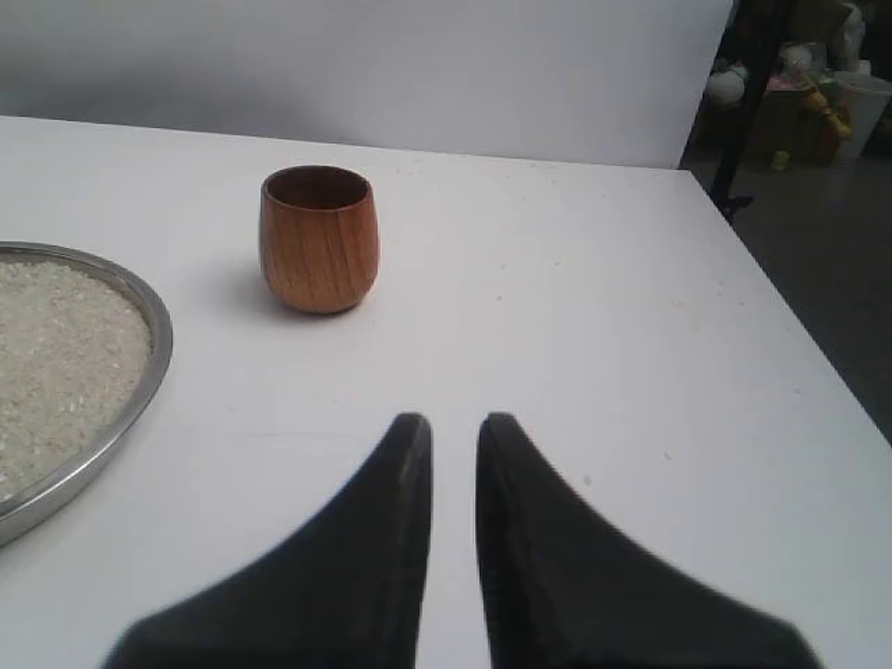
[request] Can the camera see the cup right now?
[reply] yes
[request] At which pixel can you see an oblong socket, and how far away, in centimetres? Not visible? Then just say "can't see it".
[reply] can't see it
